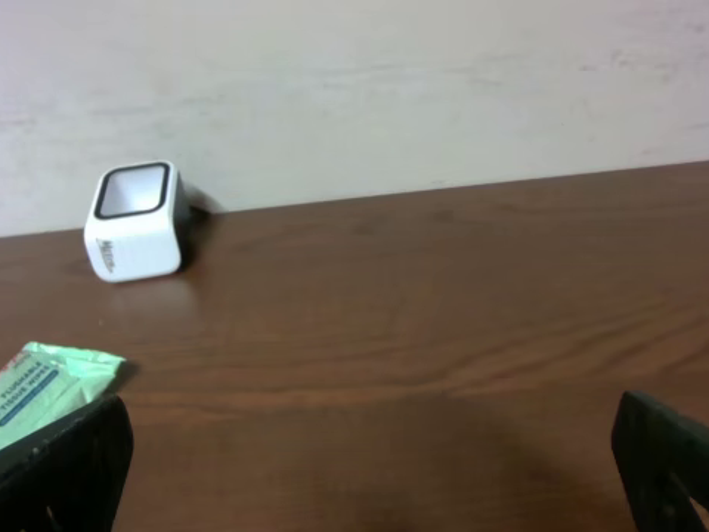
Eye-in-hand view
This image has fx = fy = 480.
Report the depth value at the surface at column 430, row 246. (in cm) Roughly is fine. 48 centimetres.
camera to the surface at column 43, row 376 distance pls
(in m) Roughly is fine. 0.33 metres.
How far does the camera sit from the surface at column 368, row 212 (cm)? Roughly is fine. 56 centimetres.
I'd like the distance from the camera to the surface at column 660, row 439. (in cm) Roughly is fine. 8 centimetres.
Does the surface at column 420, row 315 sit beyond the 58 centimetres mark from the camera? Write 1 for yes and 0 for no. 0
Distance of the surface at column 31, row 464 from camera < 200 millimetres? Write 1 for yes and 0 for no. 1
